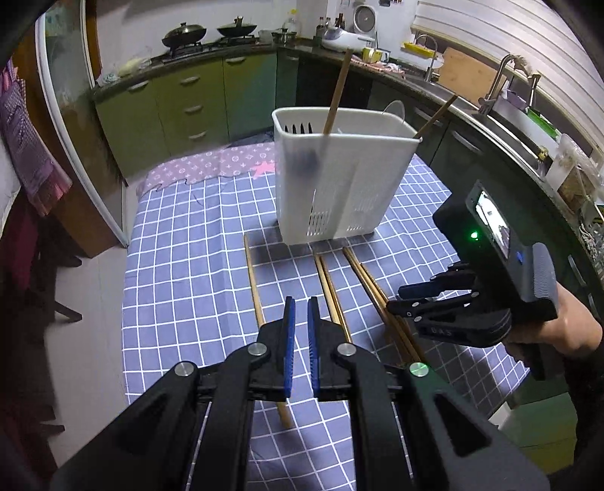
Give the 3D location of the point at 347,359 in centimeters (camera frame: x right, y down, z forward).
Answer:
(1.7, 4.0, 7.5)

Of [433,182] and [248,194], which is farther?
[433,182]

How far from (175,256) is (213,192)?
125 mm

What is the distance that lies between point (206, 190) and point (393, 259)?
306mm

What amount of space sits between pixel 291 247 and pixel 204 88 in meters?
1.51

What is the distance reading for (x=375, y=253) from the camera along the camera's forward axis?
303 mm

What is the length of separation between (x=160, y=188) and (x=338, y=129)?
1.040 ft

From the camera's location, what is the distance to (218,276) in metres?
0.27

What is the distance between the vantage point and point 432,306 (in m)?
0.18

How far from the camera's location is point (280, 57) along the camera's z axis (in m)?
1.20

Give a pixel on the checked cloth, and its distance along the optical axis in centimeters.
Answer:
[181, 264], 27.2 centimeters

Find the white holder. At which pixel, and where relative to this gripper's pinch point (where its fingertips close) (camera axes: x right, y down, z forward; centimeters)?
[340,181], offset (4.0, -9.9, 9.0)

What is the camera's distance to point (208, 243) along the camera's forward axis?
0.29 metres

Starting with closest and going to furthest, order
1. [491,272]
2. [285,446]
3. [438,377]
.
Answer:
[438,377] → [491,272] → [285,446]

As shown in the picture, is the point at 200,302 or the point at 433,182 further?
the point at 433,182

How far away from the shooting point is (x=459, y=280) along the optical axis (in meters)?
0.20

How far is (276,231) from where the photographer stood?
12.31 inches

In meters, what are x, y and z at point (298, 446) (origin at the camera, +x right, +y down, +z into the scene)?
(-0.001, 0.194, 0.166)

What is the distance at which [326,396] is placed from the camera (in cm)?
6.8
